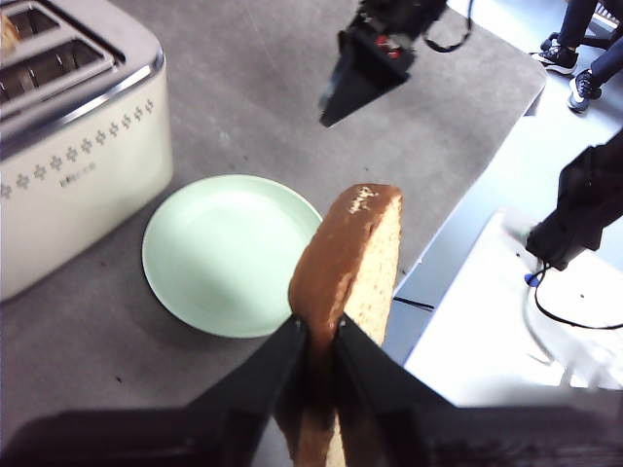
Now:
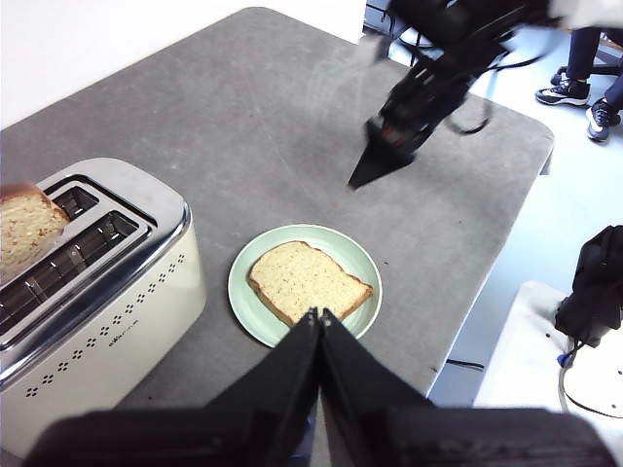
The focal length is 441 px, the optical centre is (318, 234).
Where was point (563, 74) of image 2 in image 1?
[554, 40]
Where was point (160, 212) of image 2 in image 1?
[129, 48]
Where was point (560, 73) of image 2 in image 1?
[551, 39]
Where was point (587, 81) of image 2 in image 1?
[576, 50]
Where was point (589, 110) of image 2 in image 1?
[573, 80]
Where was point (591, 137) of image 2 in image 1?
[571, 107]
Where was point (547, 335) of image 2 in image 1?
[517, 254]
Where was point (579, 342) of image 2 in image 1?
[547, 264]
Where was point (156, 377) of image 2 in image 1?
[111, 246]
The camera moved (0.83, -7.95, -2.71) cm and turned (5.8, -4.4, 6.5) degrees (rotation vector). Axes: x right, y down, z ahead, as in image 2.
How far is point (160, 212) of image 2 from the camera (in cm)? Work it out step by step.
In image 1: (129, 48)
Lens distortion: small
With the camera's turn undone = (129, 48) rotated by (-5.8, 4.4, -6.5) degrees = (157, 122)
Parallax in y = 122 − 212 = -90 px
Pixels from centre = 122 − 234 = -112 px
Depth = (focal length × move down − pixels from centre × move ahead) / parallax = (441 × (-7.95) − (-112) × (-2.71)) / (-90) = (-3505.95 − 303.52) / (-90) = -3809.47 / (-90) = 42.3 cm
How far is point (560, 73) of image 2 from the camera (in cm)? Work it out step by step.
In image 1: (551, 39)
Lens distortion: small
With the camera's turn undone = (551, 39) rotated by (-5.8, 4.4, -6.5) degrees = (564, 57)
Parallax in y = 57 − 73 = -16 px
Pixels from centre = 57 − 234 = -177 px
Depth = (focal length × move down − pixels from centre × move ahead) / parallax = (441 × (-7.95) − (-177) × (-2.71)) / (-16) = (-3505.95 − 479.67) / (-16) = -3985.62 / (-16) = 249.1 cm
